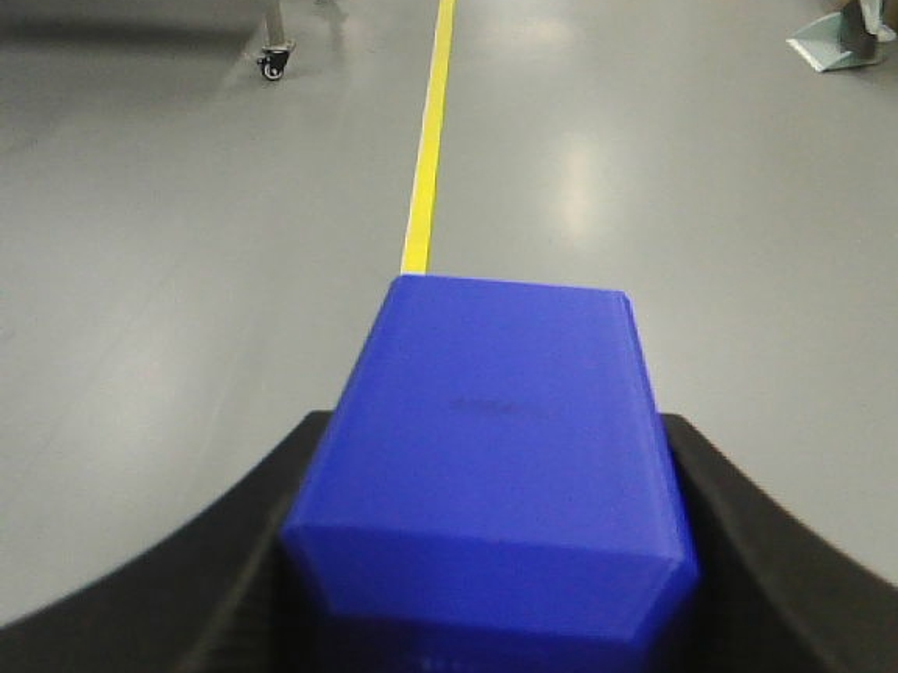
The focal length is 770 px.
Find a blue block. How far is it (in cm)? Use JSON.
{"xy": [487, 521], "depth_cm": 8.5}
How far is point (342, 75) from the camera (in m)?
2.444
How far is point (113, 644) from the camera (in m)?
0.070
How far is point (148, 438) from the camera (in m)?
1.343
